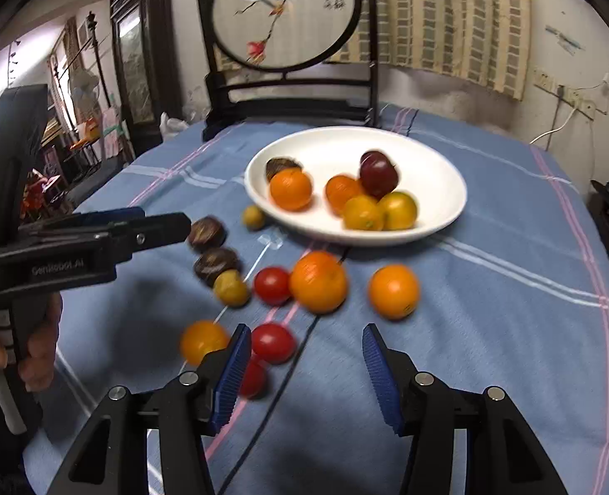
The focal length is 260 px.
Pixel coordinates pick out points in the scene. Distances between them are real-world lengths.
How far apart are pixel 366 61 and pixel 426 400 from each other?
101.6cm

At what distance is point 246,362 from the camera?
4.06 inches

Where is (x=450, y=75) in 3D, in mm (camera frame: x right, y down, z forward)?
(545, -668, 691)

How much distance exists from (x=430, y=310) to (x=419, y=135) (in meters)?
0.389

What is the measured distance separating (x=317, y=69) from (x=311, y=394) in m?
1.174

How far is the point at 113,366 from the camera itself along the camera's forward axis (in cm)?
15.7

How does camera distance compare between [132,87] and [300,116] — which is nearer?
[300,116]

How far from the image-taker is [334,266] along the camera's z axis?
0.590ft

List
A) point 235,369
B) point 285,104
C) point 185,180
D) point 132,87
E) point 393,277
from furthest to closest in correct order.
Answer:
1. point 132,87
2. point 285,104
3. point 185,180
4. point 393,277
5. point 235,369

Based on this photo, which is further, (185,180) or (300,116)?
(300,116)

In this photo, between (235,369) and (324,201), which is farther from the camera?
(324,201)

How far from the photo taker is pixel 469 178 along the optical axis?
0.318 m

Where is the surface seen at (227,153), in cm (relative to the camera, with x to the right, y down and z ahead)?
(-13.3, -16.5, 41.1)

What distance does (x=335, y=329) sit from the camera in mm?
176

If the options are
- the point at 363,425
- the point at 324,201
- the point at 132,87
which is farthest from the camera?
the point at 132,87

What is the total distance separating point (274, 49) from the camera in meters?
0.839

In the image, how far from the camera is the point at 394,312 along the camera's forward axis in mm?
163

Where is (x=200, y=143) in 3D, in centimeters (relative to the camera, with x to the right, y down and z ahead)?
(-21.9, -22.4, 48.1)

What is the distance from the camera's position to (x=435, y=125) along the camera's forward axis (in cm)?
46.8

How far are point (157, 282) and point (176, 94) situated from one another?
160.6 centimetres

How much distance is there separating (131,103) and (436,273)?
2.004 metres

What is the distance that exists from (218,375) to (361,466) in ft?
0.357

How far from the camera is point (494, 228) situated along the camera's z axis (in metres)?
0.239
